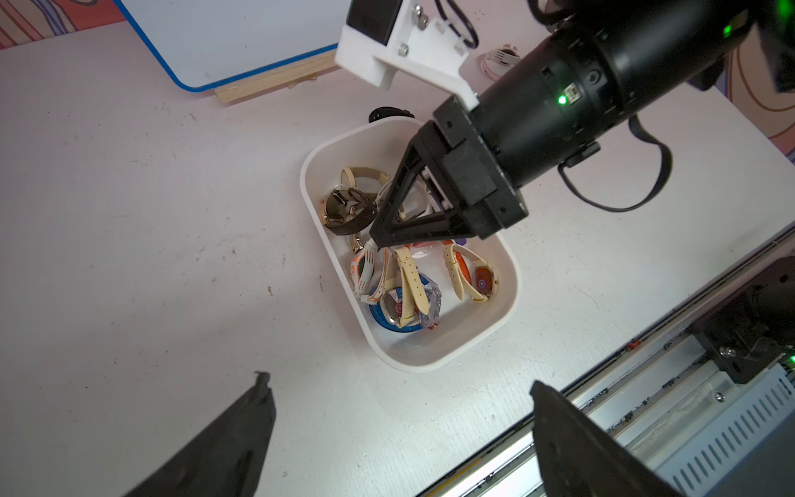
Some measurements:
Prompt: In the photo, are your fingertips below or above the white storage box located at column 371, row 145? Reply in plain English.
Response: The fingertips appear below the white storage box located at column 371, row 145 in the photo.

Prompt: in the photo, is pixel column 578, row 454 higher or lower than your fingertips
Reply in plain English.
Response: In the photo, pixel column 578, row 454 appears lower than the fingertips.

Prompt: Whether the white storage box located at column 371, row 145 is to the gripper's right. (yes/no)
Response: No.

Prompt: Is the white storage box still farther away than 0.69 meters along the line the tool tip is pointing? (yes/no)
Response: No.

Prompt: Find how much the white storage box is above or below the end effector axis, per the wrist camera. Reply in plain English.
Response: Estimate: 0.036 meters up.

